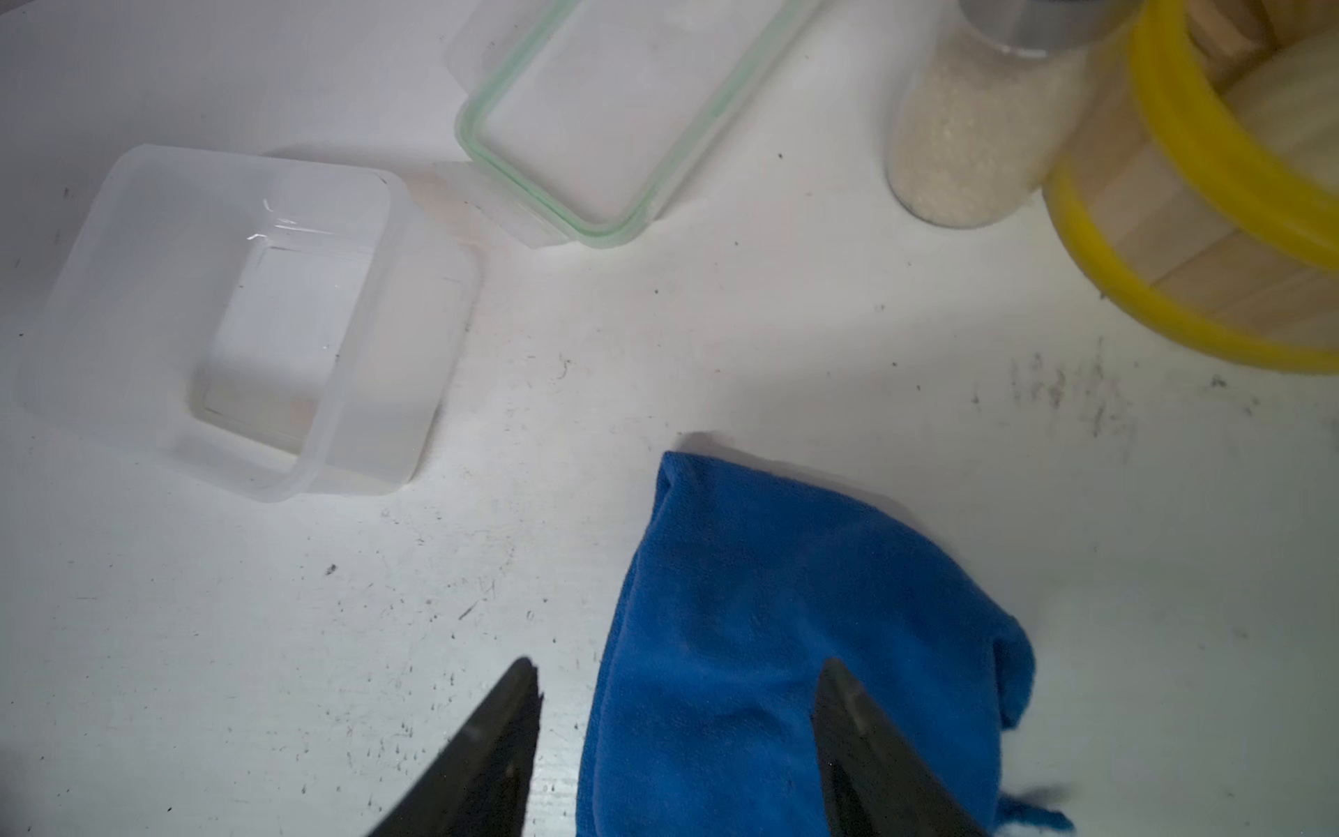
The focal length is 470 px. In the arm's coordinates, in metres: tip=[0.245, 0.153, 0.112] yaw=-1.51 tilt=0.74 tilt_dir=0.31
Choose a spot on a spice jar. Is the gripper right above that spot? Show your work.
Spice jar: at (1001, 94)
Going straight down, the gripper lands at: (723, 616)
Offset right in the image ~ 0.104 m
Offset up in the image ~ 0.165 m
Image right, in the arm's axes = (cos(yaw), sin(yaw)) = (cos(-1.51), sin(-1.51)) = (0.061, -0.998)
Image up, in the arm's axes = (-sin(yaw), cos(yaw)) = (0.998, 0.061)
Move = offset right * image right + offset up * image up = 0.104 * (0.061, -0.998) + 0.165 * (0.998, 0.061) = (0.171, -0.094) m
New position = tip + move = (0.245, 0.153) + (0.171, -0.094) = (0.416, 0.059) m
Length of the move = sqrt(0.171**2 + (-0.094)**2) = 0.195 m
Lined up (within 0.02 m)? 0.195 >= 0.02, so no
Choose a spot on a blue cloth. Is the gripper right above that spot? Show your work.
Blue cloth: at (778, 577)
Going straight down, the gripper lands at: (723, 616)
Offset right in the image ~ 0.022 m
Offset up in the image ~ 0.014 m
Image right, in the arm's axes = (cos(yaw), sin(yaw)) = (cos(-1.51), sin(-1.51)) = (0.061, -0.998)
Image up, in the arm's axes = (-sin(yaw), cos(yaw)) = (0.998, 0.061)
Move = offset right * image right + offset up * image up = 0.022 * (0.061, -0.998) + 0.014 * (0.998, 0.061) = (0.015, -0.021) m
New position = tip + move = (0.245, 0.153) + (0.015, -0.021) = (0.260, 0.132) m
Length of the move = sqrt(0.015**2 + (-0.021)**2) = 0.026 m
Lined up (within 0.02 m)? 0.026 >= 0.02, so no
